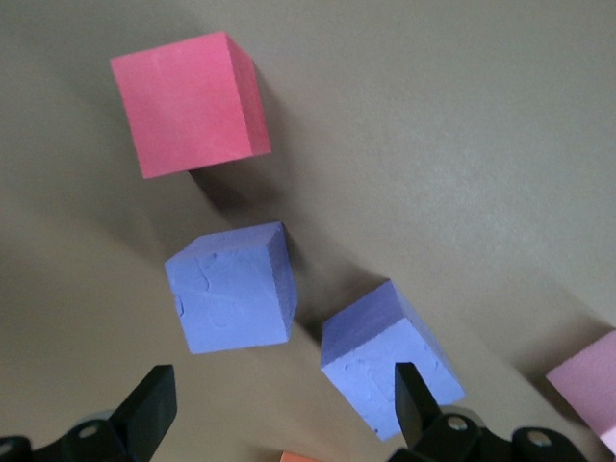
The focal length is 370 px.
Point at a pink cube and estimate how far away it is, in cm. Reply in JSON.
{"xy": [189, 91], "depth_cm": 18.0}
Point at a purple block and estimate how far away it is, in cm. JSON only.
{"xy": [379, 332], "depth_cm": 20.8}
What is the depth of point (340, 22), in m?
0.222
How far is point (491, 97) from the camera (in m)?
0.227
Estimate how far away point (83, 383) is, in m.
0.294
